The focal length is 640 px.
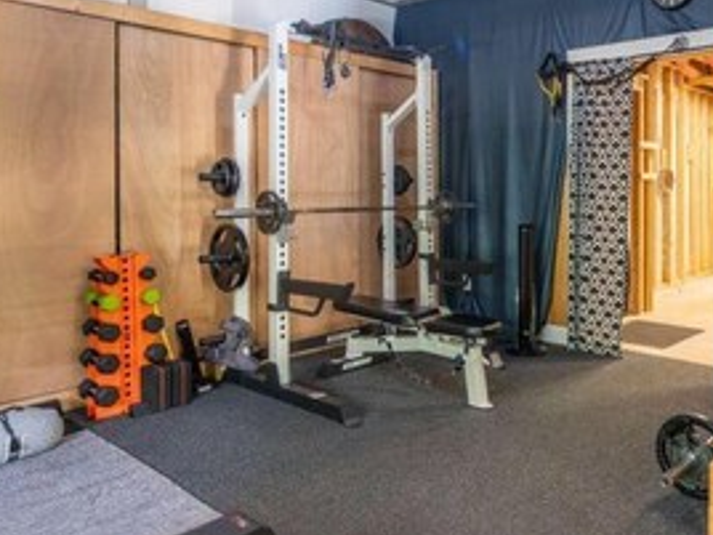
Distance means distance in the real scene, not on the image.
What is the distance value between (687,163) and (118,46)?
5.68m

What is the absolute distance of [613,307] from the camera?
4415 millimetres

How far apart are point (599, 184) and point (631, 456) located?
7.71 ft

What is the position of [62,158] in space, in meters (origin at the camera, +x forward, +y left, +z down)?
(4.05, 1.47, -0.60)

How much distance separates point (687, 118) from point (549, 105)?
10.0ft

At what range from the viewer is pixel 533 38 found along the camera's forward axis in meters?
4.83

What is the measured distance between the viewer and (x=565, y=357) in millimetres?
4559

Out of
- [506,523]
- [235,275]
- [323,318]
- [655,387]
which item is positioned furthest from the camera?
[323,318]

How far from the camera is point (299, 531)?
8.14 ft

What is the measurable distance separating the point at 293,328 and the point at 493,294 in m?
1.57

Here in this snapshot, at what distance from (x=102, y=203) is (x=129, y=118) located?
52 centimetres

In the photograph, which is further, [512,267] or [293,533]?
[512,267]

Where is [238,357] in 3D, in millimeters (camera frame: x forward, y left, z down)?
(4224, 614, 534)

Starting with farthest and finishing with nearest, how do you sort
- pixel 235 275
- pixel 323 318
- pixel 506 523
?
1. pixel 323 318
2. pixel 235 275
3. pixel 506 523

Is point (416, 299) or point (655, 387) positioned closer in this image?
point (655, 387)

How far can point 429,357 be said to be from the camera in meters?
4.71

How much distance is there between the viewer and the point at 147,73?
169 inches

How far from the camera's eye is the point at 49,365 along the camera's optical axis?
13.4ft

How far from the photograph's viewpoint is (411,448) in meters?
3.12

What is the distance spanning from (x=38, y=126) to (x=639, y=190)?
469 centimetres

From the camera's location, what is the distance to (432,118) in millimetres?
5099

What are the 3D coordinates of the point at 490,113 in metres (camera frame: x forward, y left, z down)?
(5.22, -1.16, -1.29)

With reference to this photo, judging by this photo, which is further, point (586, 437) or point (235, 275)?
point (235, 275)
